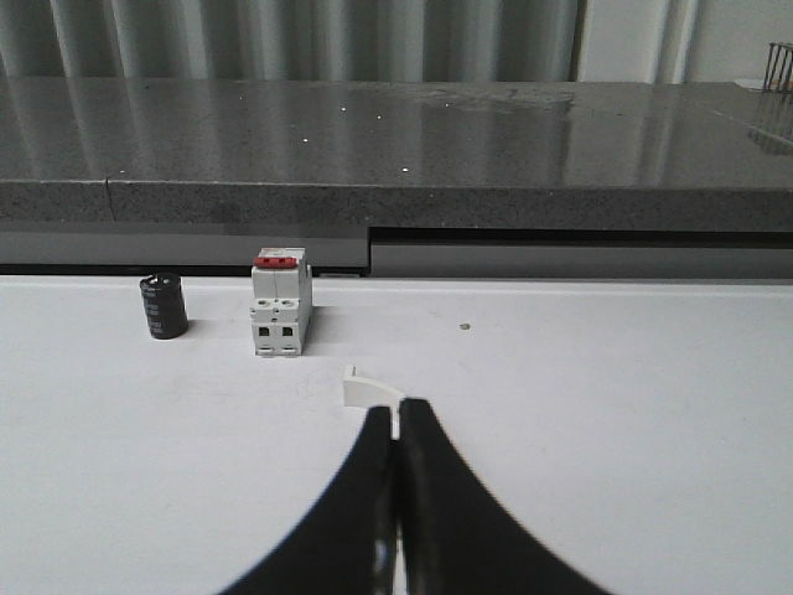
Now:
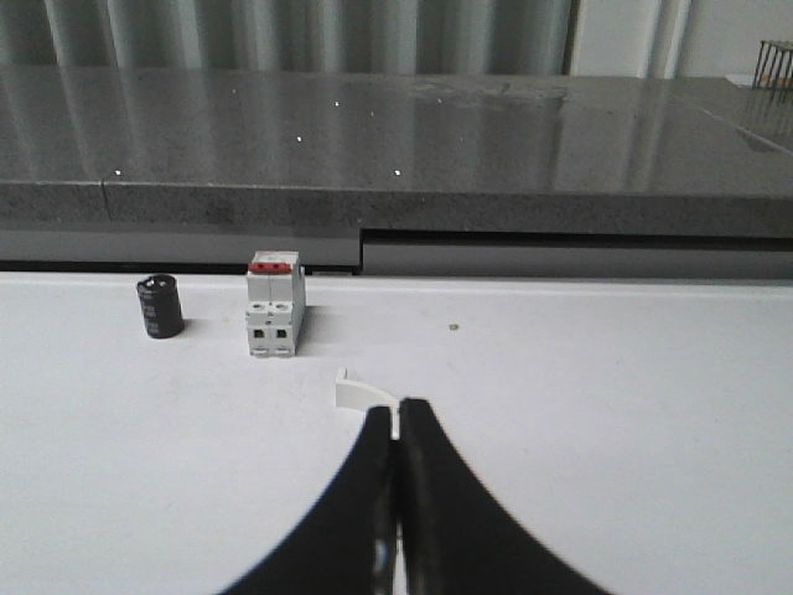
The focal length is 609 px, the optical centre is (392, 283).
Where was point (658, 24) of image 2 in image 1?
[666, 29]
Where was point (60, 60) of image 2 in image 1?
[68, 72]
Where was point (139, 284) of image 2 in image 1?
[142, 282]
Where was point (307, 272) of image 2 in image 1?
[314, 273]
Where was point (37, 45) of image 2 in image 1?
[45, 57]
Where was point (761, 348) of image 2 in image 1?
[785, 345]
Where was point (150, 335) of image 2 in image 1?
[153, 335]
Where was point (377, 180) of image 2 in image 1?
[384, 177]
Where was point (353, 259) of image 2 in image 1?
[361, 260]
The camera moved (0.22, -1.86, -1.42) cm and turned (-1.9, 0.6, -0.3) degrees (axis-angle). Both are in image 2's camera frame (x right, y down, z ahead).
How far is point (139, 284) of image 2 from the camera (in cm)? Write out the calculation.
Same point in image 1: (142, 282)
Lens distortion: small
Without the rotation = (142, 282) rotated by (1.9, -0.6, 0.3) degrees = (134, 260)
Shift in y = 260 - 284 = -24 px
Pixels from centre = 260 - 283 = -23 px
Depth = (focal length * move down - pixels from centre * move ahead) / shift = (609 * (-1.86) - (-23) * (-1.42)) / (-24) = (-1132.74 - 32.66) / (-24) = -1165.4 / (-24) = 48.6 cm
